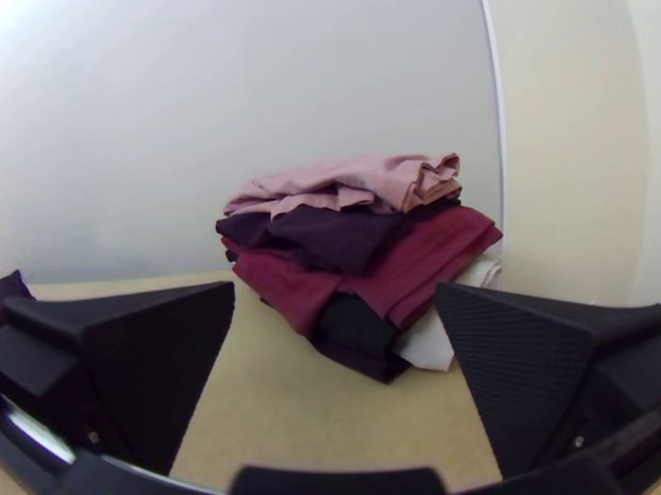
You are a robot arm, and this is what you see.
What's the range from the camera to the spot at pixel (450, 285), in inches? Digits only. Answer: 3.8
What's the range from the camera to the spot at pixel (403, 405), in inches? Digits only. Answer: 9.1
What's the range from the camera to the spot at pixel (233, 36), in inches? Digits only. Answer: 19.3
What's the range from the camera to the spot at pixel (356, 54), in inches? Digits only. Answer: 21.3
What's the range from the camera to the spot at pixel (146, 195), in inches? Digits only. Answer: 22.0
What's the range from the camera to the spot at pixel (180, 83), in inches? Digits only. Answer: 19.8
